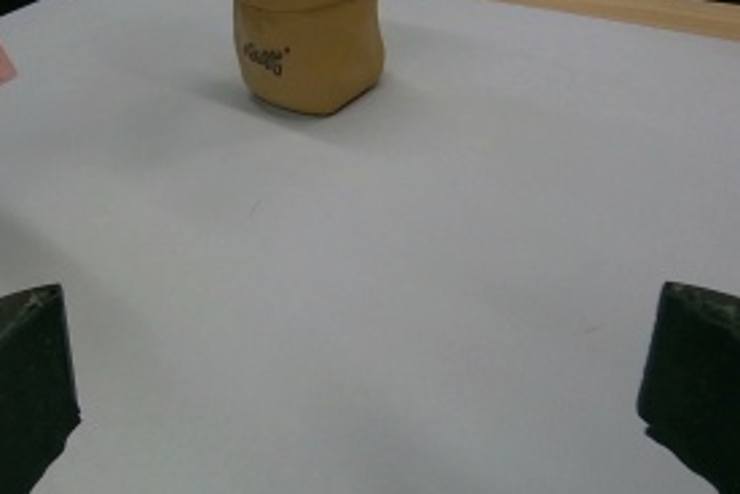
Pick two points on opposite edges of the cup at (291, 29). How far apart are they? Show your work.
Physical size ≈ 7.7 cm
Endpoints: (234, 29), (379, 29)
Apparent size = 379 − 234 = 145 px
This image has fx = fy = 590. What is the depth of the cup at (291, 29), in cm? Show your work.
Depth = focal length × physical size / apparent size = 590 × 7.7 / 145 = 31.3 cm
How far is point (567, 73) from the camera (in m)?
0.31
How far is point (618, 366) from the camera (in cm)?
18.0
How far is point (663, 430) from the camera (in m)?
0.09
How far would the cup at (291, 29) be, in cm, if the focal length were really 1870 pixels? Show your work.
Depth = focal length × physical size / apparent size = 1870 × 7.7 / 145 = 99.3 cm
